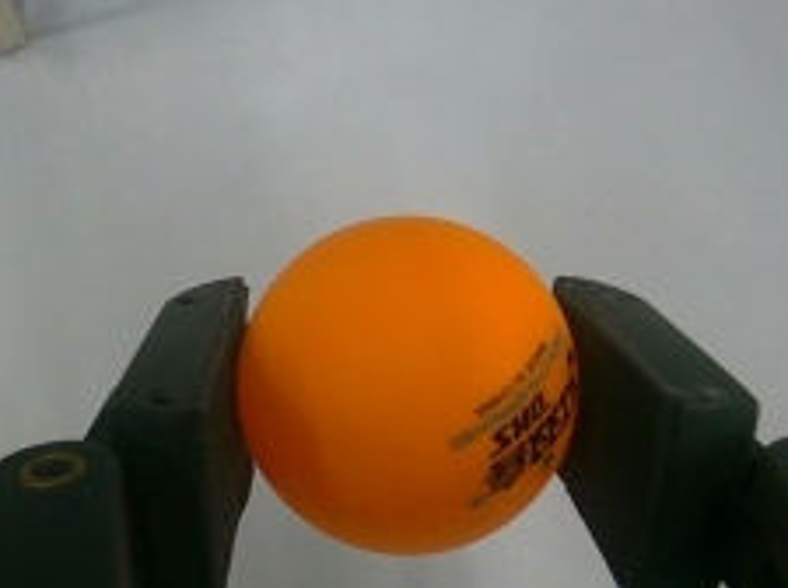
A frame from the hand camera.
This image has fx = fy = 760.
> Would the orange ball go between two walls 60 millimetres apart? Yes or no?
yes
